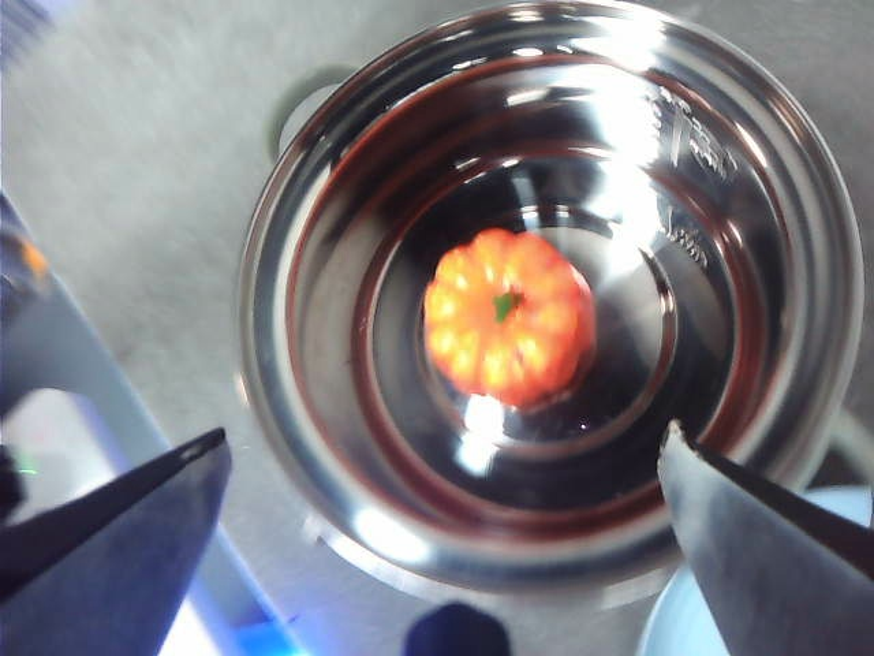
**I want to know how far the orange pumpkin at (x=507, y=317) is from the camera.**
Maybe 262 mm.

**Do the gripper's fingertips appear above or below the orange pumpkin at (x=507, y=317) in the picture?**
The gripper's fingertips appear below the orange pumpkin at (x=507, y=317) in the picture.

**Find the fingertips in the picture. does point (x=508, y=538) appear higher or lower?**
In the picture, point (x=508, y=538) appears lower than the fingertips.

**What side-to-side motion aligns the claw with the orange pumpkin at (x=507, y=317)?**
Around 26 mm to the right.

